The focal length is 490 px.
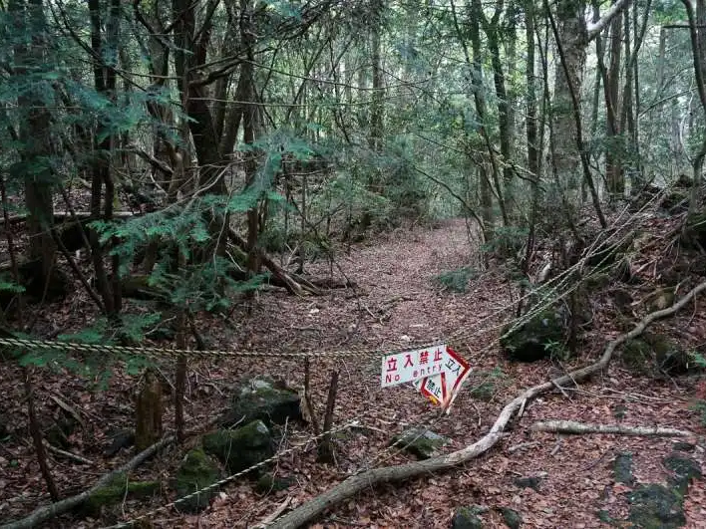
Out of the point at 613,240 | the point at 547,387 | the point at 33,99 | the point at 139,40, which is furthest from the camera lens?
the point at 613,240

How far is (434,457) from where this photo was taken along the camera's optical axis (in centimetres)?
413

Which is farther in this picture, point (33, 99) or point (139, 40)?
point (139, 40)

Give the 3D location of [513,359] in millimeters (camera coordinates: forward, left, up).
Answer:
(6120, -2024, -1197)

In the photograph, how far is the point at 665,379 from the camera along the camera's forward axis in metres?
4.99

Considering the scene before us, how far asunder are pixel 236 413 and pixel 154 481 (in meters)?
0.92

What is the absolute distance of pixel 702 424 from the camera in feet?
13.6

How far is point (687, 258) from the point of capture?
614cm

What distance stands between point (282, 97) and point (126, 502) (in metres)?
7.41

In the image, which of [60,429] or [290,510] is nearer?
[290,510]

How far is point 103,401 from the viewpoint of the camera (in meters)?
5.16

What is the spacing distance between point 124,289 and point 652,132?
15.5 meters

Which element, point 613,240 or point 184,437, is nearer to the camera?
point 184,437

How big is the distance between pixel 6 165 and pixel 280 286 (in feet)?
18.8

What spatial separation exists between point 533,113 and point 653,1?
204 inches

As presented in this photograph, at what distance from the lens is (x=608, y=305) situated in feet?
20.4

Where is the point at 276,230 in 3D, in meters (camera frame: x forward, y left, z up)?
(9.53, 1.49, 0.66)

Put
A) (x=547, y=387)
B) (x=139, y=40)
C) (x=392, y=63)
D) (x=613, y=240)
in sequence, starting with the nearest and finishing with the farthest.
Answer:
(x=139, y=40), (x=547, y=387), (x=613, y=240), (x=392, y=63)

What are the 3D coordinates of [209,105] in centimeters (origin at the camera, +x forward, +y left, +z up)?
(709, 207, 231)

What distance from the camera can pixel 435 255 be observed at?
45.4 feet

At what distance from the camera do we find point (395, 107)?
9.74 metres

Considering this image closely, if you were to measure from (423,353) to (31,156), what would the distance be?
3.29 meters

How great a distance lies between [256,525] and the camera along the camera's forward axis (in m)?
3.54
